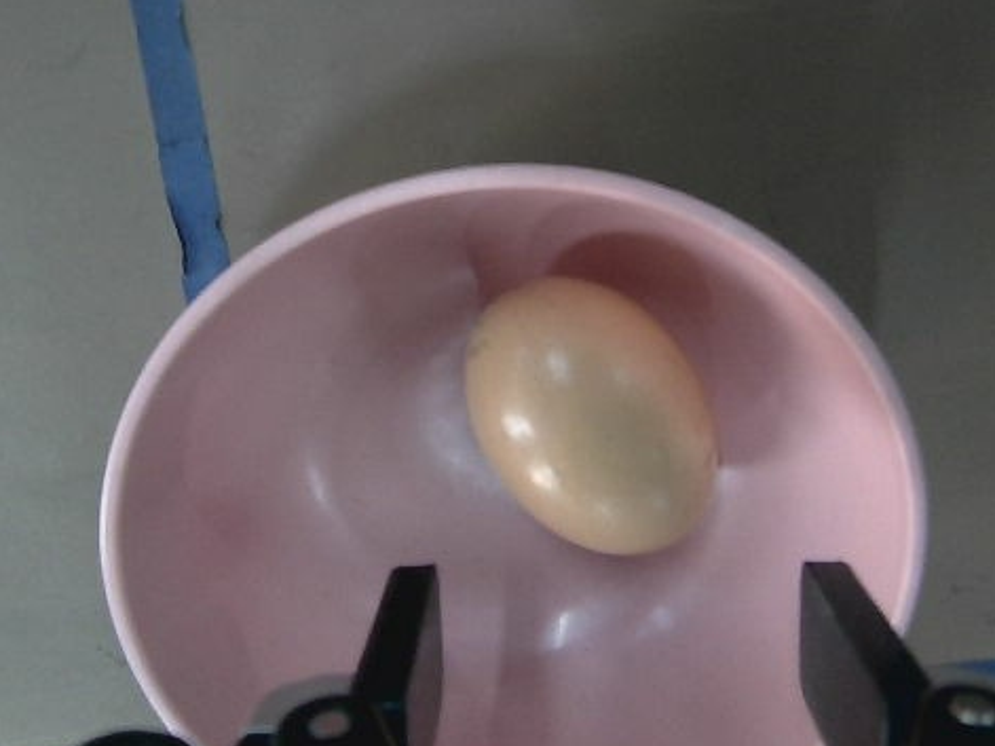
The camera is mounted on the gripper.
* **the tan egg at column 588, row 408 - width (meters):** 0.041
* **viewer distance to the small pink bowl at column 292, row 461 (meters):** 0.194
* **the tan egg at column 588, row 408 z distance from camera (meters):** 0.175
